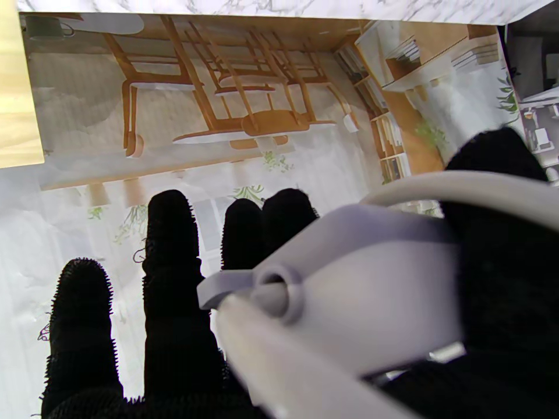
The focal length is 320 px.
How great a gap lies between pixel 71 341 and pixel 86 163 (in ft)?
1.652

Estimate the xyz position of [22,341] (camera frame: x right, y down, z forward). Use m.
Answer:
(-0.366, 0.188, 0.424)

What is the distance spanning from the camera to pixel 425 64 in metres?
1.139

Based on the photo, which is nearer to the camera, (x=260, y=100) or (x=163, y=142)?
(x=163, y=142)

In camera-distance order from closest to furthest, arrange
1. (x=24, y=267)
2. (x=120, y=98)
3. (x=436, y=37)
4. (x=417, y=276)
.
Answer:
(x=417, y=276) → (x=24, y=267) → (x=120, y=98) → (x=436, y=37)

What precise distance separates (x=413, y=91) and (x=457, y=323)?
3.899 ft

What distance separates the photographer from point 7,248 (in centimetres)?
43.5

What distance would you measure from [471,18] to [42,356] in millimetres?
931

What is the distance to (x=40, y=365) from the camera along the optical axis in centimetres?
42.8

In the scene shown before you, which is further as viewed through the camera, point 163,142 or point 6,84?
point 163,142

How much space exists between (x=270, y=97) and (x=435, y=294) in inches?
28.98

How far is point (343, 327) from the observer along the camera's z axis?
0.067 metres

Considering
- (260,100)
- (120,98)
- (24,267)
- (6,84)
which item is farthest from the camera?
(260,100)

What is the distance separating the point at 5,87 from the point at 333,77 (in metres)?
0.874

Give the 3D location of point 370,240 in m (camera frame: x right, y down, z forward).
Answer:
(0.019, 0.007, 0.070)

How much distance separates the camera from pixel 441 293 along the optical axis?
0.066m

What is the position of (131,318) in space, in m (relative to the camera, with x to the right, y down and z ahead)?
(-0.238, 0.175, 0.492)

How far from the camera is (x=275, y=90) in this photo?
0.763 meters

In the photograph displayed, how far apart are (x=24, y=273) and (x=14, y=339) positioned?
0.305 ft

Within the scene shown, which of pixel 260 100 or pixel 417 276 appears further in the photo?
pixel 260 100

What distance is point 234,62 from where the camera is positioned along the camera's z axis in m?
0.742

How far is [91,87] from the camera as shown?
0.549 m

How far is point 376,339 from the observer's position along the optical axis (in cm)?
6.5
